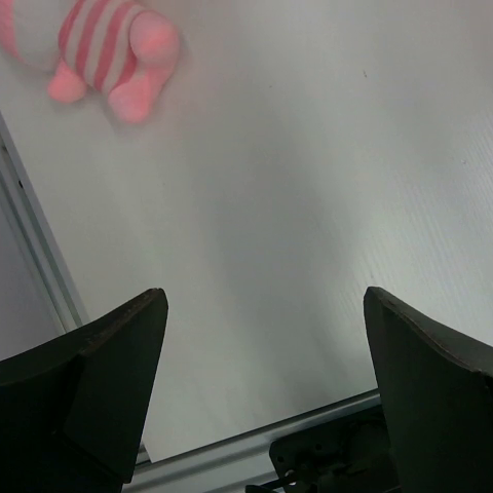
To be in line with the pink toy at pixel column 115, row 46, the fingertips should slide 12 cm left.
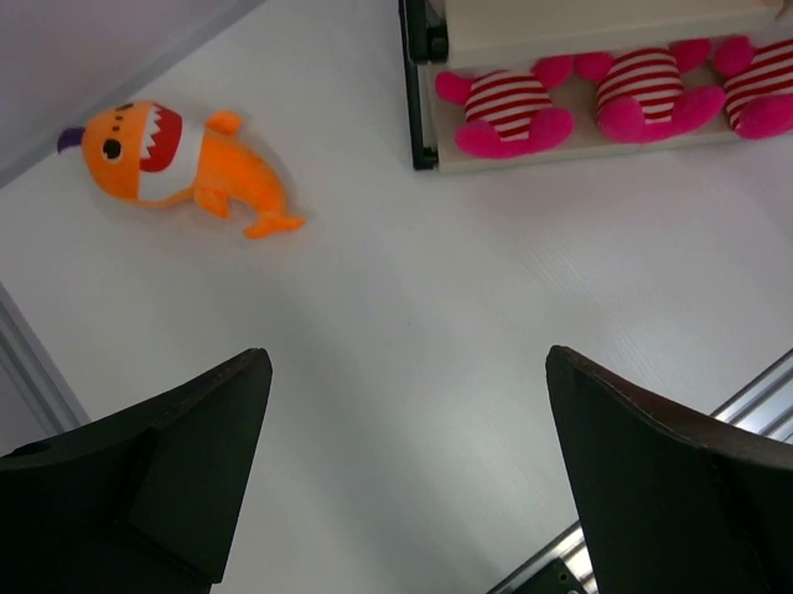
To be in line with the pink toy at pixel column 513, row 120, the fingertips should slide 10 cm right.
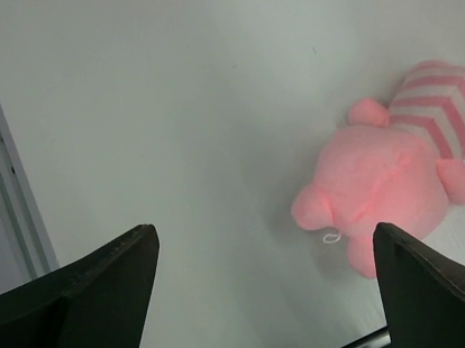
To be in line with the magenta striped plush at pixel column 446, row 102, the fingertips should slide 14 cm right.
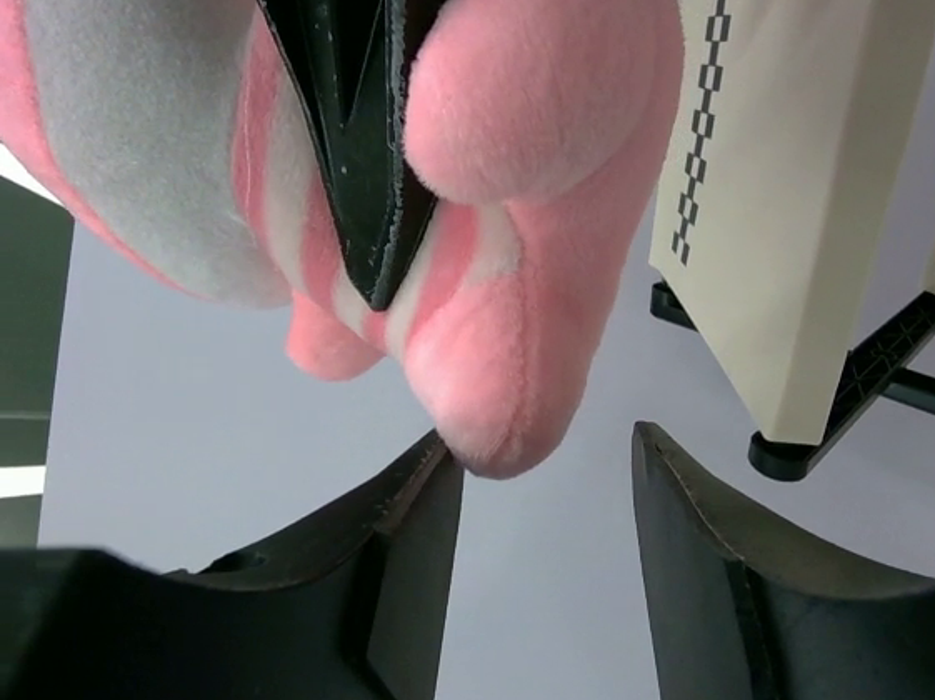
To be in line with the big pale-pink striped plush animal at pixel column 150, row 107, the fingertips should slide 8 cm left.
